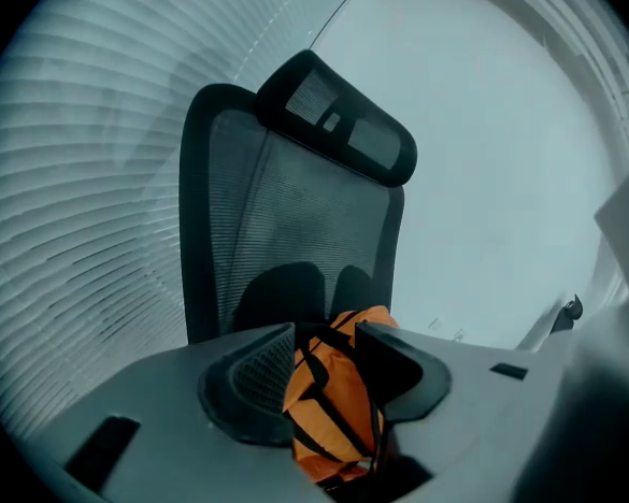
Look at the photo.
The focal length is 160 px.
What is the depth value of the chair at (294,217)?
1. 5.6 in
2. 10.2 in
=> 2
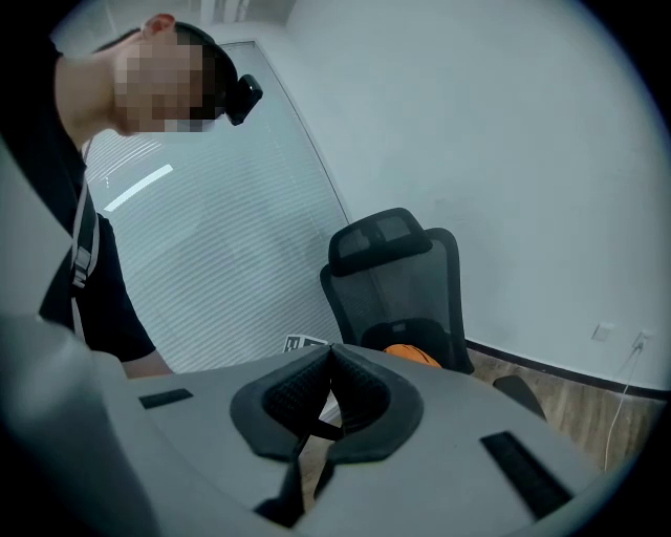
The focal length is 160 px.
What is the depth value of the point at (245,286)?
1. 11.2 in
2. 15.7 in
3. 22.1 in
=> 3
